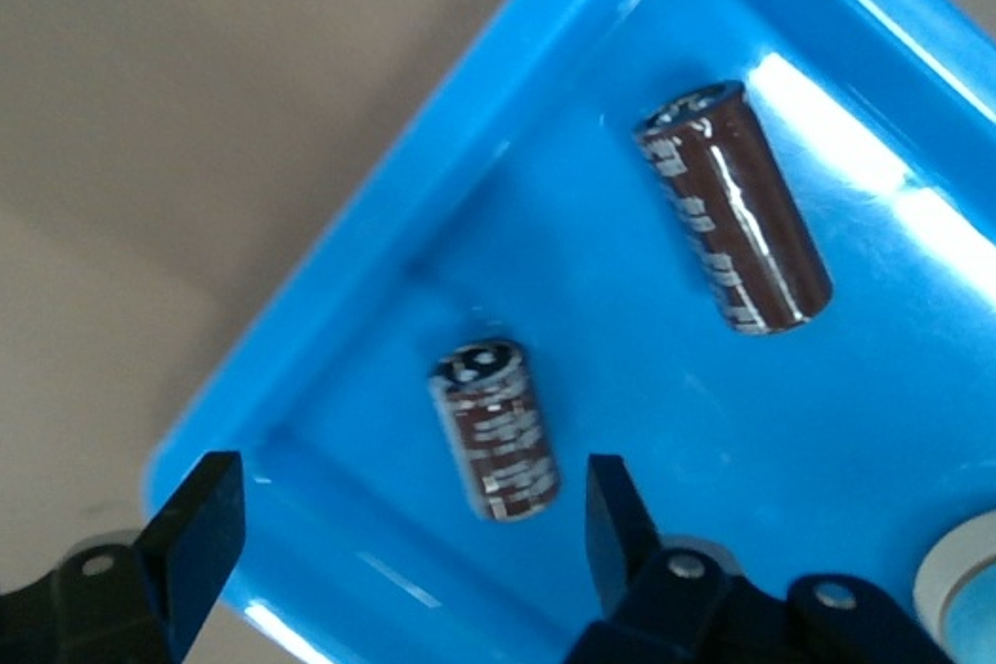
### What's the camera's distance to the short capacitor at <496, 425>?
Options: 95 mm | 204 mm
204 mm

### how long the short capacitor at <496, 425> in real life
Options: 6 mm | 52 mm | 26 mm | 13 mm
52 mm

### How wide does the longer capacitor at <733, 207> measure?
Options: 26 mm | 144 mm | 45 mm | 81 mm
26 mm

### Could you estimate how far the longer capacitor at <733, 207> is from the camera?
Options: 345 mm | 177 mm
177 mm

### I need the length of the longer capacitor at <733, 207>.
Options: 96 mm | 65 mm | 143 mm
65 mm

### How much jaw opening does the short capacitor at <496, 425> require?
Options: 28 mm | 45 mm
28 mm

